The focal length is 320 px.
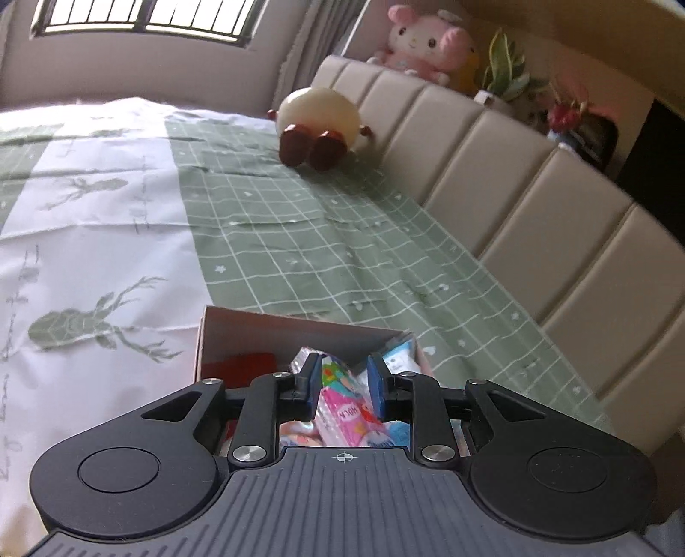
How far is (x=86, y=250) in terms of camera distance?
287 mm

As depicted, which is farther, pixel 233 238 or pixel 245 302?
pixel 233 238

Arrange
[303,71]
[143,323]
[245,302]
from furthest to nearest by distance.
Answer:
[303,71], [245,302], [143,323]

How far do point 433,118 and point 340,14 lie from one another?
1405 mm

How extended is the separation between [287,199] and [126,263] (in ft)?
1.10

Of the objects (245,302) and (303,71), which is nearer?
(245,302)

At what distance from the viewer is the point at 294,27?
4.795ft

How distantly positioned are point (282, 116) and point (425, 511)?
0.86 m

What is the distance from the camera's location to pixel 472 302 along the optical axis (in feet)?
1.70

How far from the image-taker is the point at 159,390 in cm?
21.6

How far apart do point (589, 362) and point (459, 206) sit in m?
0.42

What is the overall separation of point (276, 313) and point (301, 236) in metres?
0.18

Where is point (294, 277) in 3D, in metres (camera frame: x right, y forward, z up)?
(-0.063, 0.406, 0.007)

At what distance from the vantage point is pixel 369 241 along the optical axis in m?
0.56

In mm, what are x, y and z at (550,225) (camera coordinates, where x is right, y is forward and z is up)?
(378, 493, 106)

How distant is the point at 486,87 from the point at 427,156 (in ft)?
1.51

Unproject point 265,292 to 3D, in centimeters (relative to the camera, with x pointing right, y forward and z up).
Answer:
(-9.1, 36.5, -1.1)

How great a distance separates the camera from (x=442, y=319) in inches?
18.36

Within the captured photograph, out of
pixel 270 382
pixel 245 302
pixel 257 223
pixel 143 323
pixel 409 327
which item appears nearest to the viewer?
pixel 270 382

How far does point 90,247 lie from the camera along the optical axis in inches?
11.52

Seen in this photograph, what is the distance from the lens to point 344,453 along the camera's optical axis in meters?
0.06

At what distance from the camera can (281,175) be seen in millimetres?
663

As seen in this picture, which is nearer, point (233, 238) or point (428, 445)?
point (428, 445)
